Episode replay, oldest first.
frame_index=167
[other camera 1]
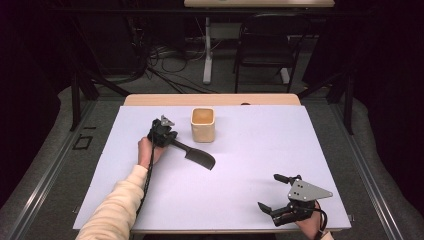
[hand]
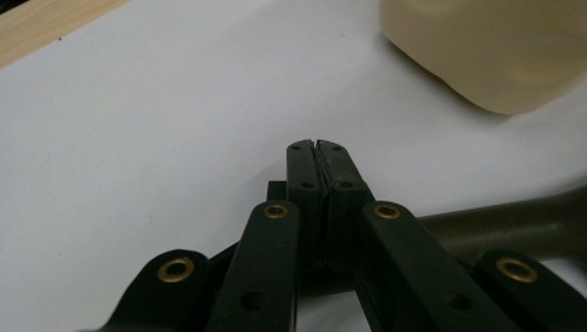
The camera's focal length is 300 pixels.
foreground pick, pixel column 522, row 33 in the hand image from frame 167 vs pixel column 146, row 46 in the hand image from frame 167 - Pixel column 522, row 33 in the hand image from frame 167.
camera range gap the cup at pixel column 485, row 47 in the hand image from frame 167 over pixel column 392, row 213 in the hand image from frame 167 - 2.4 centimetres.
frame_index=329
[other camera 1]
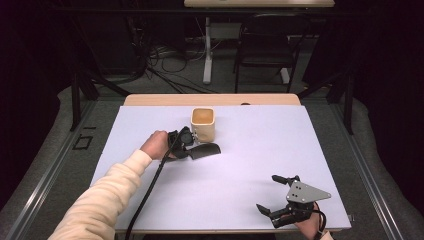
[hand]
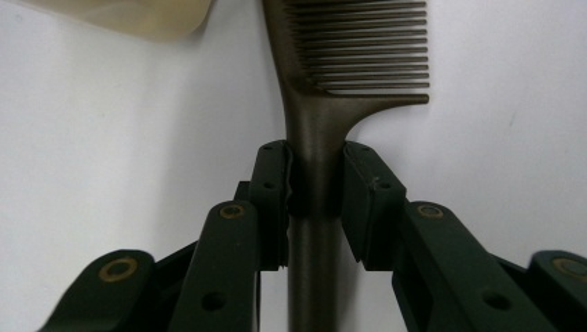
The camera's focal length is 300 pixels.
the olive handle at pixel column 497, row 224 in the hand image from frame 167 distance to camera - 8.1 centimetres.
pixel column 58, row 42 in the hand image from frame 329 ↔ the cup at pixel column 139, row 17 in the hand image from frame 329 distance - 6.6 centimetres.
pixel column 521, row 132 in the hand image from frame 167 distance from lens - 11.4 centimetres.
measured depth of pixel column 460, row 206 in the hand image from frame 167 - 10.5 centimetres.
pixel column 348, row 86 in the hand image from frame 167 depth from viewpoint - 13.4 centimetres.
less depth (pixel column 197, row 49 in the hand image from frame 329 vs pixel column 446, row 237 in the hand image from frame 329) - Pixel column 446, row 237 in the hand image from frame 329.
